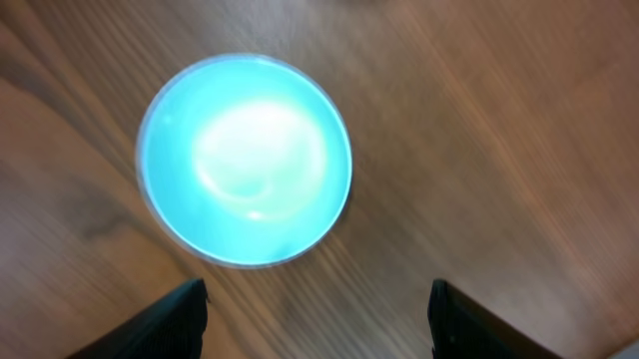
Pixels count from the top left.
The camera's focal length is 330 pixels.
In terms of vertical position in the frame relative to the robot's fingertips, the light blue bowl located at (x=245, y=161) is further up.
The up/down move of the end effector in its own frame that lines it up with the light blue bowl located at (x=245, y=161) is 2.0 cm down.
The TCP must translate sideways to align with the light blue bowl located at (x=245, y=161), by 5.6 cm to the left.
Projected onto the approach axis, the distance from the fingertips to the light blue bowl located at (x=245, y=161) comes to 15.1 cm.
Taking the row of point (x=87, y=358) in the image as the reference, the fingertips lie above it.
